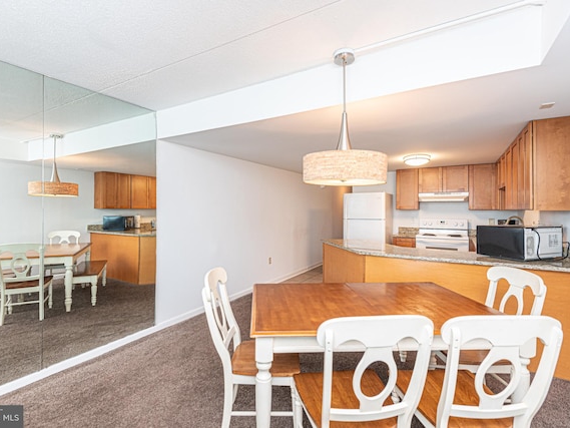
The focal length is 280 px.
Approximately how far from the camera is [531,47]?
1.60m

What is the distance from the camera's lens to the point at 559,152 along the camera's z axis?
2388 millimetres

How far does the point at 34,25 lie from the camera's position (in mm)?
1622

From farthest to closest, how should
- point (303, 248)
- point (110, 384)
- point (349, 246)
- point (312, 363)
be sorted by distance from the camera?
point (303, 248)
point (349, 246)
point (312, 363)
point (110, 384)

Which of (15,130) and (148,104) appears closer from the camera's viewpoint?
(15,130)

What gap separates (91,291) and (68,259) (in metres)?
0.38

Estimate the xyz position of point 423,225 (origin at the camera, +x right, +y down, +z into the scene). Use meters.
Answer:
(2.45, 0.19, 5.15)

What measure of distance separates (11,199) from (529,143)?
13.9 feet

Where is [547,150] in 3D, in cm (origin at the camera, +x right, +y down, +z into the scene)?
(216, -52, 243)

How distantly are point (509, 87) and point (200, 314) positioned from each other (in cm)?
363

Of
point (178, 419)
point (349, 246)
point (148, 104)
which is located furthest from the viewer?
point (349, 246)

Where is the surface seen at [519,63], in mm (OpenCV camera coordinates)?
(1300, -837, 1629)

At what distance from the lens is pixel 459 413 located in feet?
3.70

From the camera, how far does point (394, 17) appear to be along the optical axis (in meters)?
1.63

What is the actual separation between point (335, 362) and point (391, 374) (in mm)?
1530

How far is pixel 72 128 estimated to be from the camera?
7.75ft

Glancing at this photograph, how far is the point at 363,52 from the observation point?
197cm

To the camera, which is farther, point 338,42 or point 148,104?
point 148,104

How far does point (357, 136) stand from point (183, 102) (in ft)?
6.01

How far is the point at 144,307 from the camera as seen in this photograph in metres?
2.97

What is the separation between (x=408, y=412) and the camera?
1137mm

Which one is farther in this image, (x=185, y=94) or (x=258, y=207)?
(x=258, y=207)

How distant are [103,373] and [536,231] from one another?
11.9 feet
